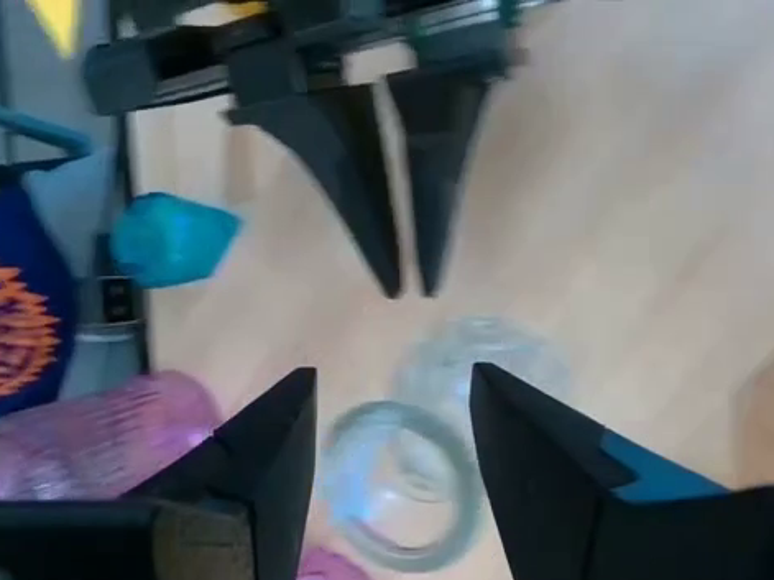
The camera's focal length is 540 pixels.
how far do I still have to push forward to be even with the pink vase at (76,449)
8.8 cm
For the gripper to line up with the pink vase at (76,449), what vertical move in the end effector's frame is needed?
down: 8.1 cm
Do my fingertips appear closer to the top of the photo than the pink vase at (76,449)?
yes
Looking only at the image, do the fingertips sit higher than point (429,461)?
yes
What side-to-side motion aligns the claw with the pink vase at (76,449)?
left: 12.2 cm
